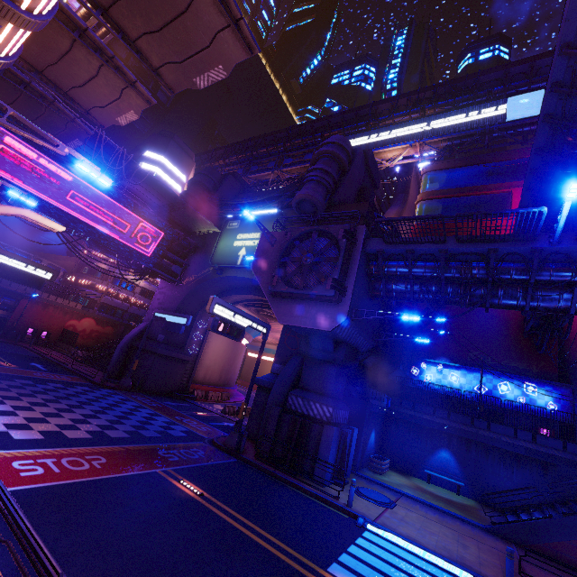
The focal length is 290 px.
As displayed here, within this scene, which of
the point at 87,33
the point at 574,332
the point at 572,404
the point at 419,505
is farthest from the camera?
the point at 574,332

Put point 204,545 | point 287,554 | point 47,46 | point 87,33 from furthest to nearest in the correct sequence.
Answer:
point 47,46, point 87,33, point 287,554, point 204,545

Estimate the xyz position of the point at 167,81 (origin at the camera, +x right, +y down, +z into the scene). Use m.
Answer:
(-4.13, -7.04, 9.82)

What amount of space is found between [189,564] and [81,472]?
524 centimetres

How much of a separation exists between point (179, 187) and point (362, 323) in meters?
52.3

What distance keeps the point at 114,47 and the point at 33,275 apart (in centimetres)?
7062

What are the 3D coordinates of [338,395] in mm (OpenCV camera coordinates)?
(2984, 6371, 17203)

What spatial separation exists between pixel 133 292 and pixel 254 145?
36616 millimetres

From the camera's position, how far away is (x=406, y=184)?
174 ft

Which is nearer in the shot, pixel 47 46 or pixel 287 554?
pixel 287 554

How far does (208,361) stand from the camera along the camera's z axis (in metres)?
34.5

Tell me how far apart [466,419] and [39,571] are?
24.8m

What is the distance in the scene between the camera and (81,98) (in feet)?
38.3

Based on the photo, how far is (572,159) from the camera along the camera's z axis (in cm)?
1376

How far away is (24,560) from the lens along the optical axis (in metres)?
5.58

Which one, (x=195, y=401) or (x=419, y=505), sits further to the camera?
(x=195, y=401)

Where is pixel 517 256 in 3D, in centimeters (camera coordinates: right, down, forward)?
(1039, -145, 1306)

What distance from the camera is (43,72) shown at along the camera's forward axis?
1092 cm

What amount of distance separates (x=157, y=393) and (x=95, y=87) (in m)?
24.9

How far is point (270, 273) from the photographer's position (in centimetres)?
1809

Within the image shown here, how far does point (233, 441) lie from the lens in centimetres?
1611

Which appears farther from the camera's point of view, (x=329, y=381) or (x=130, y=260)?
(x=130, y=260)

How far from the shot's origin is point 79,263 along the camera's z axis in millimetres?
45250
